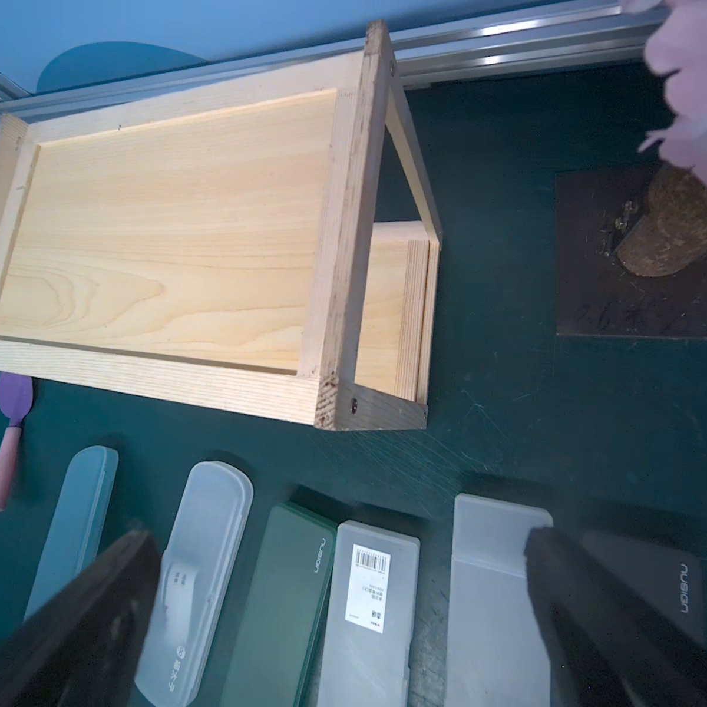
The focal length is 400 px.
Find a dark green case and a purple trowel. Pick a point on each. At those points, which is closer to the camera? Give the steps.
Dark green case: at (268, 673), depth ≈ 35.2 cm
Purple trowel: at (17, 393), depth ≈ 58.2 cm
Comparison: 35.2 < 58.2
Closer: dark green case
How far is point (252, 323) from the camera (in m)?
0.20
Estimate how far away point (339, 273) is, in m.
0.17
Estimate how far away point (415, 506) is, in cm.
35.5
